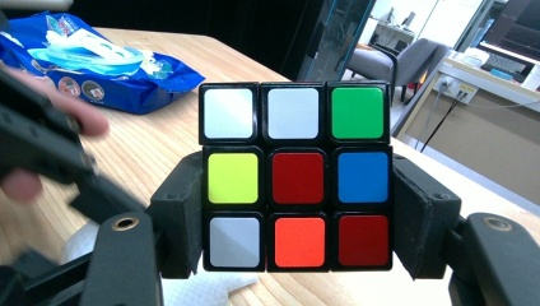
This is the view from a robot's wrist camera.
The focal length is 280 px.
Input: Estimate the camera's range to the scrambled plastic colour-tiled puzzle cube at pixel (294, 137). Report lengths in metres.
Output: 0.083 m.
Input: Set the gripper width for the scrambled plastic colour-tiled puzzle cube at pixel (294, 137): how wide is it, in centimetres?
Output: 5.6 cm.
